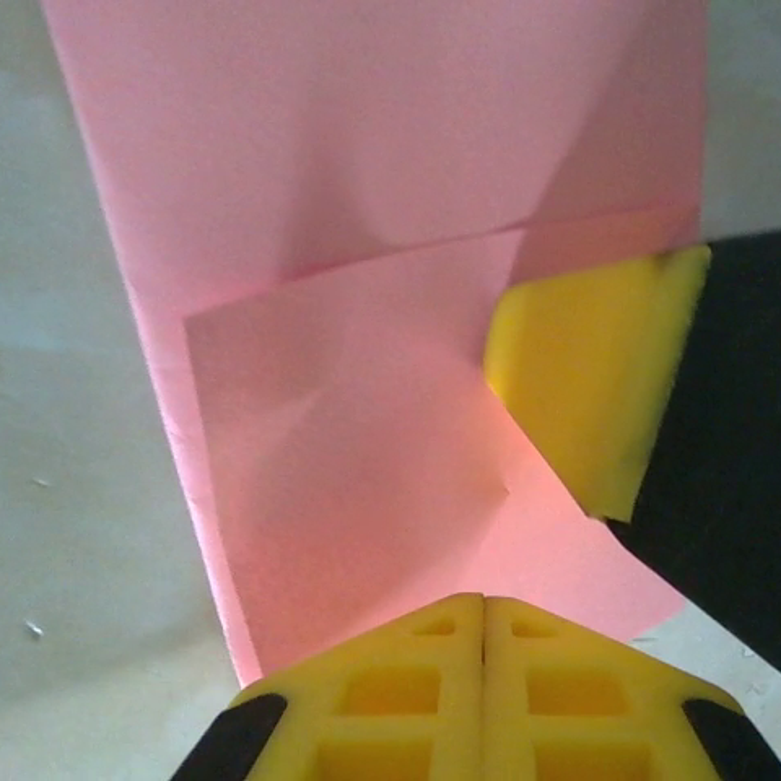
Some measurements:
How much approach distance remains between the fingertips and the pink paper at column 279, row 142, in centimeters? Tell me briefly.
1.8 cm in the pointing direction.
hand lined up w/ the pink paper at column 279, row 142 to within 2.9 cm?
no
